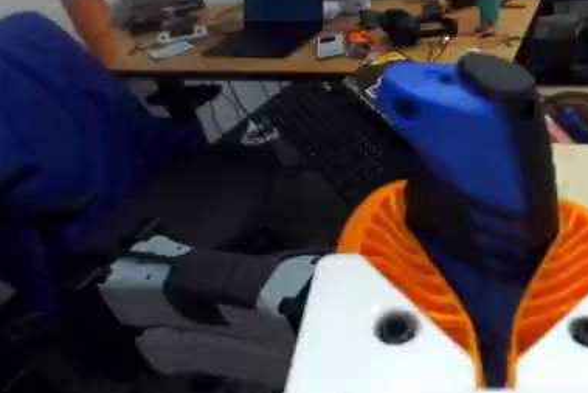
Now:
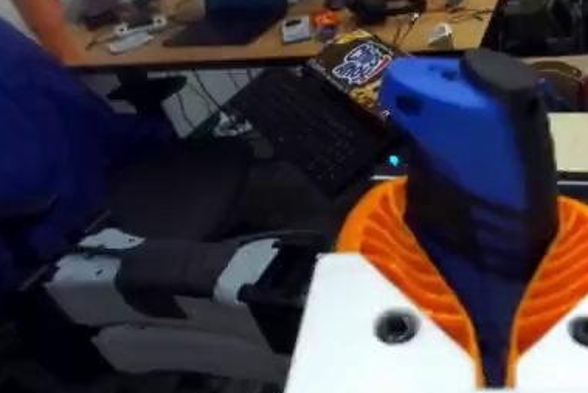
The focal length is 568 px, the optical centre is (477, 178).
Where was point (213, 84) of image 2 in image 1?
[246, 94]
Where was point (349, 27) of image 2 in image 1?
[383, 47]
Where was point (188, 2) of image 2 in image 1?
[228, 14]
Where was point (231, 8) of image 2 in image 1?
[269, 22]
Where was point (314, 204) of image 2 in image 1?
[334, 216]
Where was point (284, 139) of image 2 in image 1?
[316, 154]
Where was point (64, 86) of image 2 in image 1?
[106, 89]
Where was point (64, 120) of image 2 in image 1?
[103, 121]
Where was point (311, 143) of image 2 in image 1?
[341, 160]
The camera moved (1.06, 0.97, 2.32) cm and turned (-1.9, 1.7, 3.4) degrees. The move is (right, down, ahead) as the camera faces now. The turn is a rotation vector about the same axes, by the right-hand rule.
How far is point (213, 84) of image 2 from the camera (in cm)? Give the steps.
In image 1: (246, 94)
Lens distortion: small
Without the rotation = (246, 94) rotated by (1.9, -1.7, -3.4) degrees = (220, 88)
Disparity in x = 220 - 213 = 7 px, too small to triangulate
Estimated depth: about 270.3 cm
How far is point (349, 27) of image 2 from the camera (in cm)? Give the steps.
In image 1: (383, 47)
Lens distortion: small
Without the rotation = (383, 47) rotated by (1.9, -1.7, -3.4) degrees = (356, 33)
Disparity in x = 356 - 349 = 7 px, too small to triangulate
Estimated depth: about 159.8 cm
